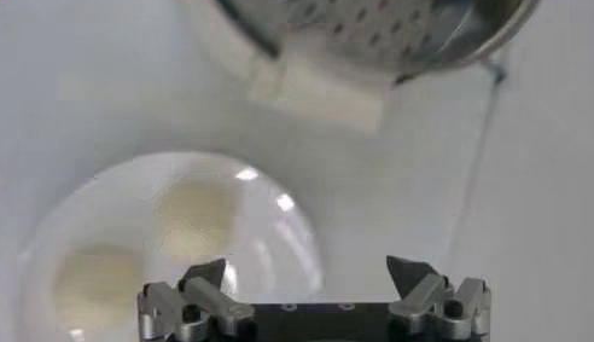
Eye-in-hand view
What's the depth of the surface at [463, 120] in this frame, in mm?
552 mm
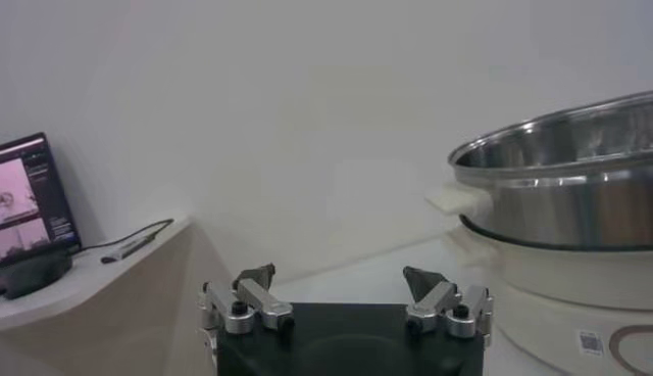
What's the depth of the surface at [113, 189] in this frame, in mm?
731 mm
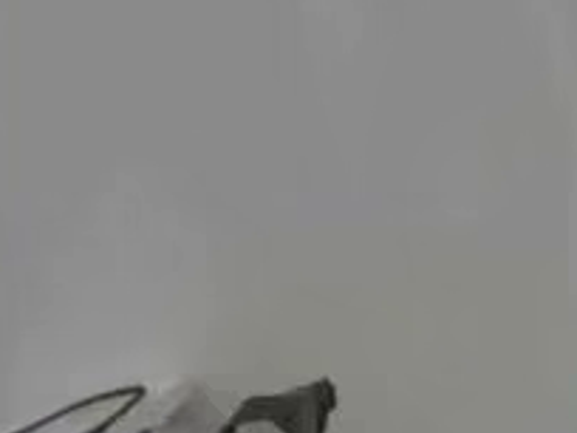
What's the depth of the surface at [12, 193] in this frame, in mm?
787 mm
